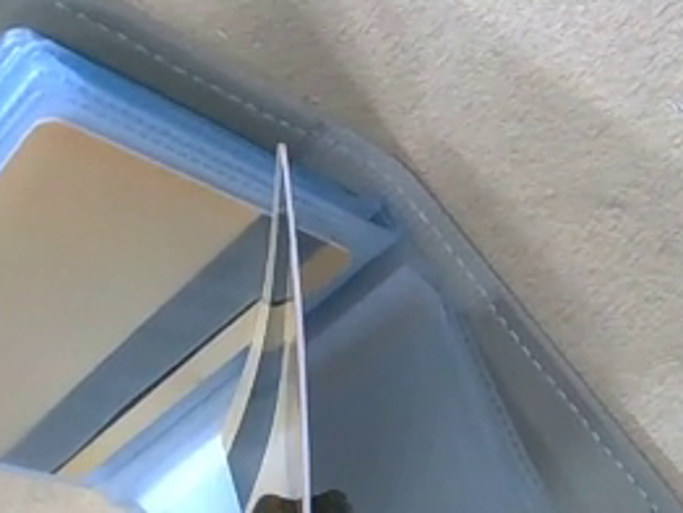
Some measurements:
Operator: In terms of distance from the camera, by what margin does the spot at pixel <181, 472> exceed the spot at pixel <559, 350>? I need it in inches.
Robot: ~1.5 inches
Operator: Looking at this photo, what's the depth of the spot at pixel <538, 207>? I need it in inches.
Robot: ~6.4 inches
Operator: From where this photo was taken, how far away is the spot at pixel <235, 196>? I need it in inches.
Robot: ~6.0 inches
